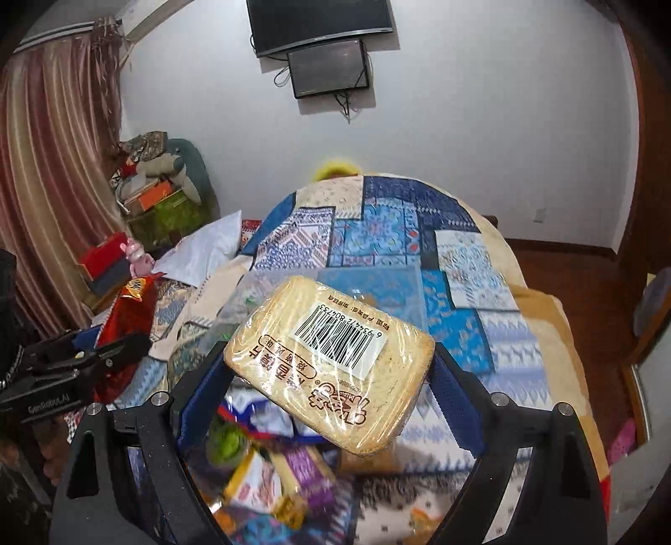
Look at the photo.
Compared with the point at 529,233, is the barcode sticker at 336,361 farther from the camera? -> no
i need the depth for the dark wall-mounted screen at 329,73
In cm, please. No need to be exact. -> I'd estimate 98 centimetres.
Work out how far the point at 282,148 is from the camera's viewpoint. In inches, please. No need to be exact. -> That's 54 inches.
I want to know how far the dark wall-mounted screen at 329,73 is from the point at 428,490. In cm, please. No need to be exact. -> Estimated: 145 centimetres.
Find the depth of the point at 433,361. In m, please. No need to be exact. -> Depth: 0.10 metres.
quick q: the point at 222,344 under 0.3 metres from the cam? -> yes
